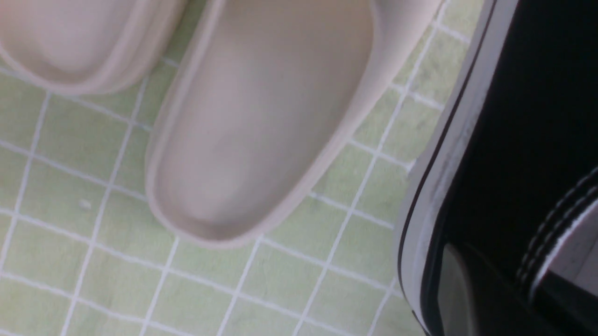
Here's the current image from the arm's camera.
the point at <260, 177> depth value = 253 mm
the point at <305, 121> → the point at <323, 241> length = 86 mm
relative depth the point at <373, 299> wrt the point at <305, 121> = 50 mm
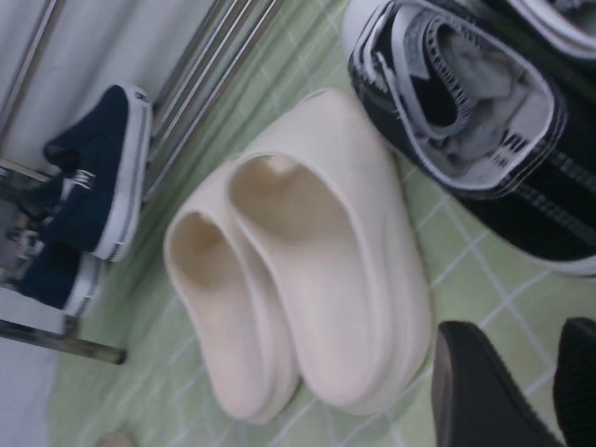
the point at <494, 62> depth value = 275 mm
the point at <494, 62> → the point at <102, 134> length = 526 mm
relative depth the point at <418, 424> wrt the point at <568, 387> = 186 mm
